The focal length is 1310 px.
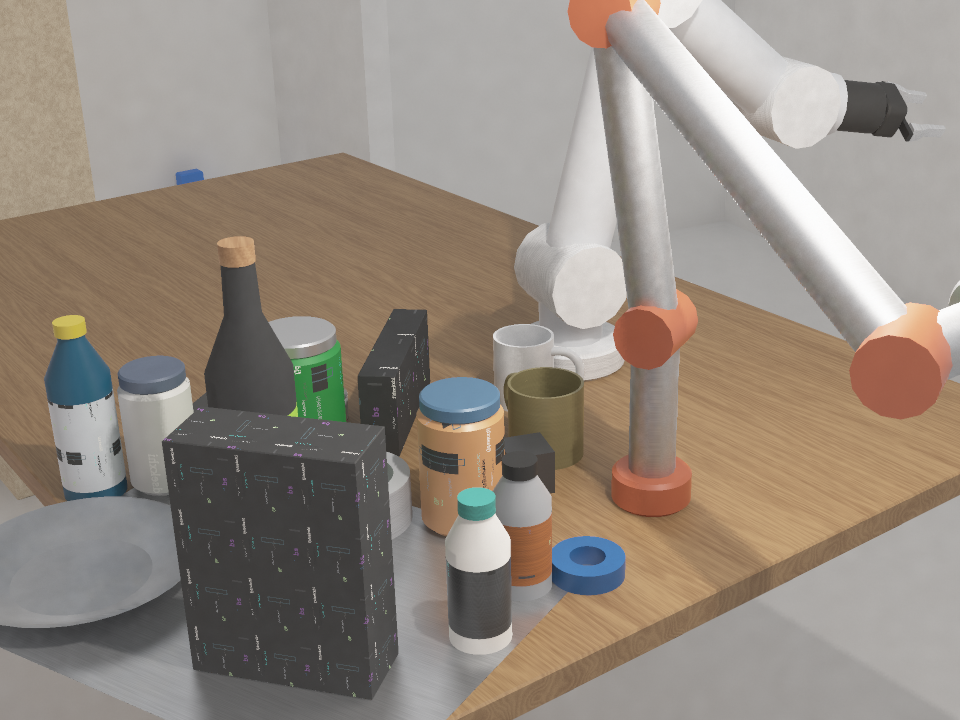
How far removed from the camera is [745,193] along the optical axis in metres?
0.959

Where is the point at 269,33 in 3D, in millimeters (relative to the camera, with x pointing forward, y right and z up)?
(4007, -642, 996)

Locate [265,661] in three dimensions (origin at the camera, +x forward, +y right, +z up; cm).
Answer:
(102.3, -16.7, -23.5)

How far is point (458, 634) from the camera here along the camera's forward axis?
105.7cm

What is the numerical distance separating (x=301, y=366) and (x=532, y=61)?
333.5cm

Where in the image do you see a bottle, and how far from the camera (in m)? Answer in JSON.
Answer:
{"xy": [478, 576], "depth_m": 1.027}

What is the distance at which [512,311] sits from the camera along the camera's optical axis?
1747 millimetres

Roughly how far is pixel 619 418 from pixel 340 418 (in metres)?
0.314

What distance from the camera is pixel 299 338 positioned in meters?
1.299

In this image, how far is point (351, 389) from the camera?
153.3 centimetres

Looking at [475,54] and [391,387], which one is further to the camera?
[475,54]

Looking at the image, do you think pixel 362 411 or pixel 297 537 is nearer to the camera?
pixel 297 537

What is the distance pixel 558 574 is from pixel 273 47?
10.397 feet

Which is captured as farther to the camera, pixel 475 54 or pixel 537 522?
pixel 475 54

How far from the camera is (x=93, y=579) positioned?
1.167 m

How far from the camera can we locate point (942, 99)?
393.2 centimetres

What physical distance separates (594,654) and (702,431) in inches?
16.22

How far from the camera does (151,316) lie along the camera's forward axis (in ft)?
5.792
